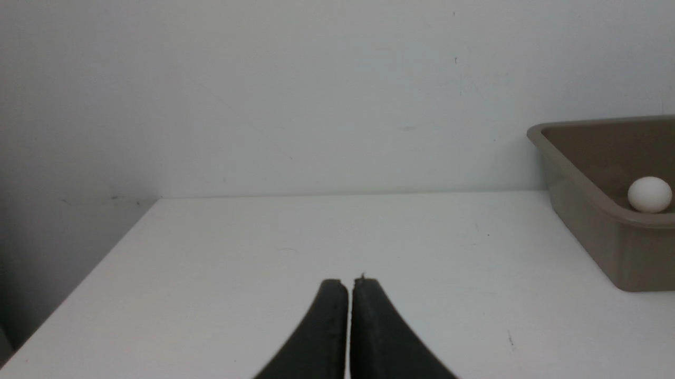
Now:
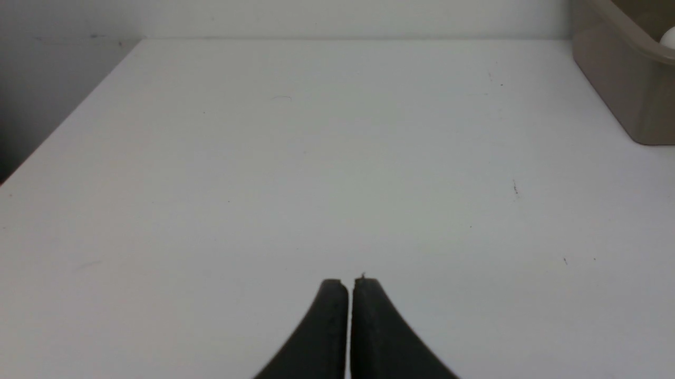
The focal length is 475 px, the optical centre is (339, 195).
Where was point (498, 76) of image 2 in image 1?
[484, 226]
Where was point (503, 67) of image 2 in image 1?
[489, 217]
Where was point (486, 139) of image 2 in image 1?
[479, 289]
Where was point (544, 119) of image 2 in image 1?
[531, 269]
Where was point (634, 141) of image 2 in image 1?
[618, 288]
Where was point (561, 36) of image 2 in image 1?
[539, 187]
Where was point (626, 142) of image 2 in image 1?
[610, 290]
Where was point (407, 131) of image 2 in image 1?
[404, 283]
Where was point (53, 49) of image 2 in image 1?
[75, 209]
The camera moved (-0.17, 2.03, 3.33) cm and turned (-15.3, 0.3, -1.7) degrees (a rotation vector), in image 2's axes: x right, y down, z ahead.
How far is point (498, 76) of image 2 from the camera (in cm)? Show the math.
Match in image 1: (484, 226)
Lens distortion: small
Corrected for the turn = (484, 226) rotated by (15.3, -0.3, 1.7) degrees = (485, 102)
Shift in y = 102 - 76 = 26 px
Pixels from centre = 102 - 195 = -93 px
Depth = (focal length × move down - pixels from centre × move ahead) / shift = (475 × 2.03 - (-93) × 3.33) / 26 = (964.25 - (-309.69)) / 26 = 1273.94 / 26 = 49.0 cm
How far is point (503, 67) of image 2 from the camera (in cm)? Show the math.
Match in image 1: (489, 217)
Lens distortion: small
Corrected for the turn = (489, 217) rotated by (15.3, -0.3, 1.7) degrees = (491, 93)
Shift in y = 93 - 67 = 26 px
Pixels from centre = 93 - 195 = -102 px
Depth = (focal length × move down - pixels from centre × move ahead) / shift = (475 × 2.03 - (-102) × 3.33) / 26 = (964.25 - (-339.66)) / 26 = 1303.91 / 26 = 50.2 cm
